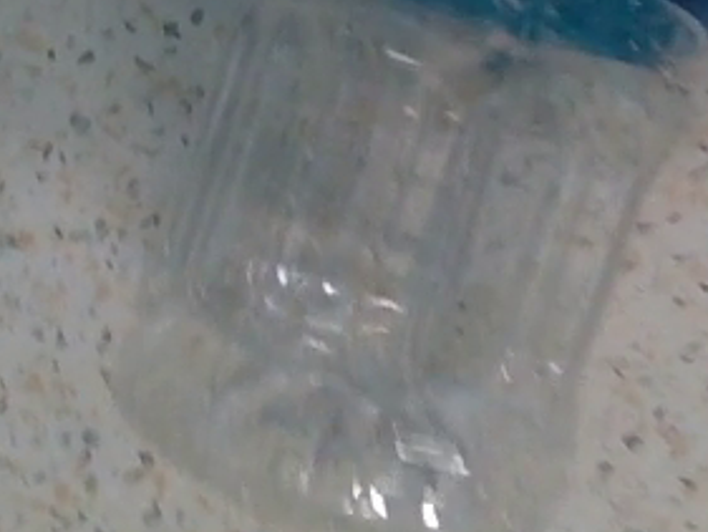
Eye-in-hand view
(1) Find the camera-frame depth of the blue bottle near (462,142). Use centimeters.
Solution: around 16.9 cm
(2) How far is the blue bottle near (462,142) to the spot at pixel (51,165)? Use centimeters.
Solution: around 6.9 cm
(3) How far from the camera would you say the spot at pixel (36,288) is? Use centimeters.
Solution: around 16.9 cm
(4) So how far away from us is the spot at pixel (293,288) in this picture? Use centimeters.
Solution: around 17.0 cm
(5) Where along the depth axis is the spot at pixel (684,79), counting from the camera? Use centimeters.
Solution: around 16.9 cm
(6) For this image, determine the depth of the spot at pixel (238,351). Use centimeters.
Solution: around 17.1 cm
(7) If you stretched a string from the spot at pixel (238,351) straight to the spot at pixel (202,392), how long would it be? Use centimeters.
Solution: around 0.9 cm
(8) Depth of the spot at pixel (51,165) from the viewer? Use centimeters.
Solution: around 16.7 cm
